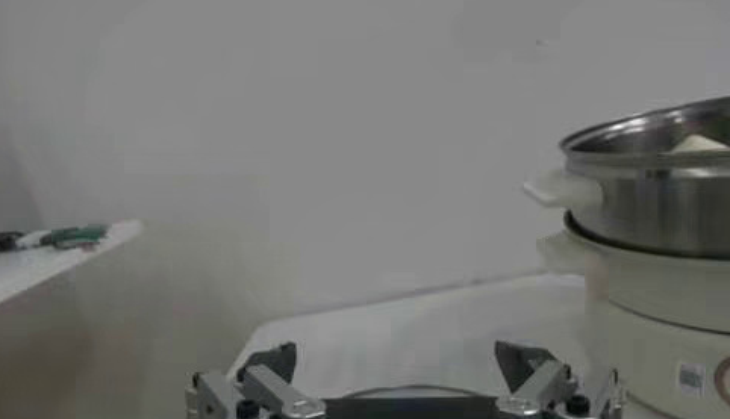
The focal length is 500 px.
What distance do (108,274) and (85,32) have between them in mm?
369

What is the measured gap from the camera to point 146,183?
0.771 meters

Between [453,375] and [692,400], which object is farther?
[453,375]

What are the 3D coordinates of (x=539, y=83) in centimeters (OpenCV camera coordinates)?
(24.2, -17.3, 69.8)

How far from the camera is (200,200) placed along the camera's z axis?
772 millimetres

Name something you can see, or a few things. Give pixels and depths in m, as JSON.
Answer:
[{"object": "steamer", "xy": [708, 180], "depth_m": 0.319}]

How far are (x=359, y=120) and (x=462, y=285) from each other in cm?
29.4

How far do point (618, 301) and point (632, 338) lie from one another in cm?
3.0

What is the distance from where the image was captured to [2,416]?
2.918ft

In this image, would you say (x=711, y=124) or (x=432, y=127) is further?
(x=432, y=127)

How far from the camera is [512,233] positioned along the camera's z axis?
2.451 feet

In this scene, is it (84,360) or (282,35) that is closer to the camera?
(282,35)

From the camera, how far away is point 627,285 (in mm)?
377

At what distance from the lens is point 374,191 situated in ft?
2.458

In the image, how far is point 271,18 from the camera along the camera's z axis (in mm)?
705

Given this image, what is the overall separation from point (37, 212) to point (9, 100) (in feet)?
0.567

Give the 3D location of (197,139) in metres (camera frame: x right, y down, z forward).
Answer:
(-0.249, -0.103, 0.751)

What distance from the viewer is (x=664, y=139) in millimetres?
528
